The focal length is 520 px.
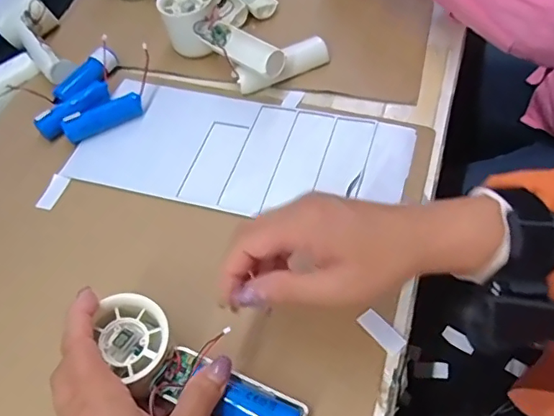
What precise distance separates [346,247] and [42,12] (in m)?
0.451

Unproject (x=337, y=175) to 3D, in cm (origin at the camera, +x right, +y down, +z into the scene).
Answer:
(5.1, -2.7, 43.7)

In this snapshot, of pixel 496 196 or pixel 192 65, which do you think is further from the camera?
pixel 192 65

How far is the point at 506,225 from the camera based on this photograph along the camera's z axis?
0.304 metres

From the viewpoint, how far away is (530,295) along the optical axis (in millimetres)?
310

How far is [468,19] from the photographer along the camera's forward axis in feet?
1.537

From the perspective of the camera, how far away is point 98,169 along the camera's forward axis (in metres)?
0.468

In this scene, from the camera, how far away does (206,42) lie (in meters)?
0.514

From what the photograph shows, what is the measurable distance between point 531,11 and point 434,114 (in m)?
0.114

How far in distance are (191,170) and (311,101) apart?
13.5cm

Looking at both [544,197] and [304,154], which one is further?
[304,154]

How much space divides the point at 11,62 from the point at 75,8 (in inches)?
4.47

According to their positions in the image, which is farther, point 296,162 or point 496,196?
point 296,162

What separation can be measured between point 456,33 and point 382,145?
172 mm

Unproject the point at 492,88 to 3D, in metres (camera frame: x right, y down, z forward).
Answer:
(0.317, -0.176, 0.761)

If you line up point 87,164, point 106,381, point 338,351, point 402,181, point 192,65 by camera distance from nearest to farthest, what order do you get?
point 106,381
point 338,351
point 402,181
point 87,164
point 192,65

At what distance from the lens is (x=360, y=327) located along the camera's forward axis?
36.6cm

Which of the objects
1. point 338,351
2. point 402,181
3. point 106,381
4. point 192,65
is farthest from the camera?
point 192,65

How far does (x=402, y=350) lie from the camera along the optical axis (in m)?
0.359

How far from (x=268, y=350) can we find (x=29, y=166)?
315mm

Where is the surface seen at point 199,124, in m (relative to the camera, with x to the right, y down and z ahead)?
(-0.072, -0.079, 0.496)

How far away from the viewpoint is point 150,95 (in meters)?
0.519

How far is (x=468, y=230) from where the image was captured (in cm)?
29.7
